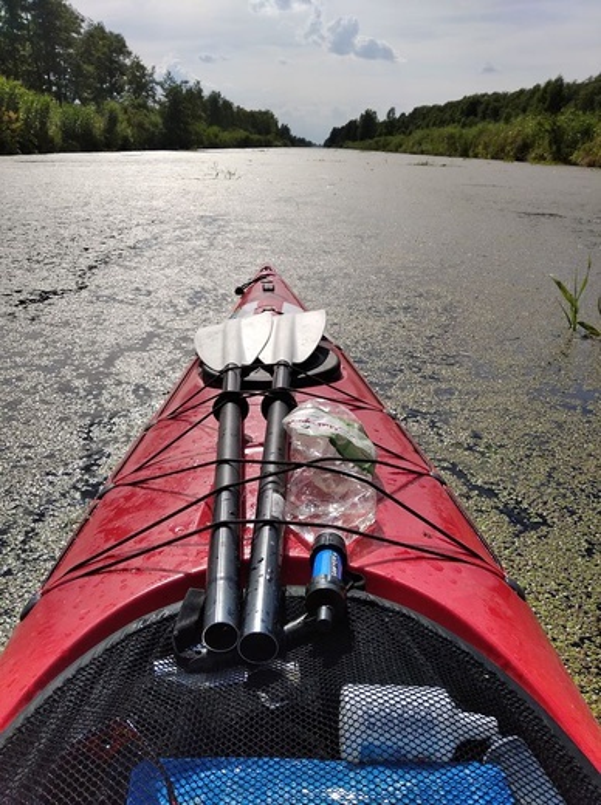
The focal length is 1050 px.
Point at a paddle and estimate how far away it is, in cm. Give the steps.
Pixel: (273, 483)
Edges: (254, 660), (298, 313)
Size in the image = √((298 − 254)² + (660 − 313)²) = 350 px
Physical size ≈ 51.9 cm
Depth = focal length × physical size / size in the image = 1050 × 51.9 / 350 = 155.7 cm
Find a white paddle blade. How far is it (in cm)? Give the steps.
Pixel: (233, 341)
Edges: (197, 353), (270, 327)
Size in the image = √((270 − 197)² + (353 − 327)²) = 77 px
Physical size ≈ 17.3 cm
Depth = focal length × physical size / size in the image = 1050 × 17.3 / 77 = 235.9 cm
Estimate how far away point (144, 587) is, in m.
1.47
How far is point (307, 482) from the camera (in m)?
1.66
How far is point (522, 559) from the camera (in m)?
2.23
